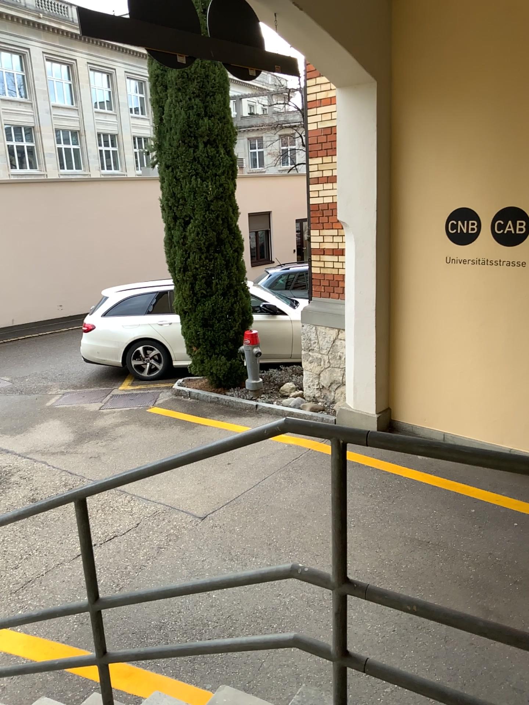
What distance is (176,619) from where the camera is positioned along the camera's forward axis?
3377 mm

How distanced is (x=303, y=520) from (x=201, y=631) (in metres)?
1.34

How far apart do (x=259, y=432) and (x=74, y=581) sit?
115 inches

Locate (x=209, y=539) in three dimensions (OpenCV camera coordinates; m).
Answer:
(-0.39, 1.42, 4.27)

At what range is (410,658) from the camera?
10.3 ft

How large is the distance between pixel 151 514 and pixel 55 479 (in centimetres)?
83

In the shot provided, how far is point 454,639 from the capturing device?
328 centimetres

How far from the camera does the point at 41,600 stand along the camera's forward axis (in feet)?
12.2

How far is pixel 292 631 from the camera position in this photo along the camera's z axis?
3.21m

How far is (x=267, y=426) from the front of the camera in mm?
1651

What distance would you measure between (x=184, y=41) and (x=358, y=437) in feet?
10.7

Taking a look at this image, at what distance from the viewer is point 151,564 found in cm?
399

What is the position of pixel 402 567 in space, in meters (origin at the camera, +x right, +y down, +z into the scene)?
(0.91, 1.46, 3.84)

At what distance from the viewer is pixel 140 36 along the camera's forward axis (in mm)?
3496

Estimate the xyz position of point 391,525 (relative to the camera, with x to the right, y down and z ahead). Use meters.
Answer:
(0.95, 1.34, 4.33)

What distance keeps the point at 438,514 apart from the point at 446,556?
52 cm

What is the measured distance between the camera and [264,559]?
3986 millimetres
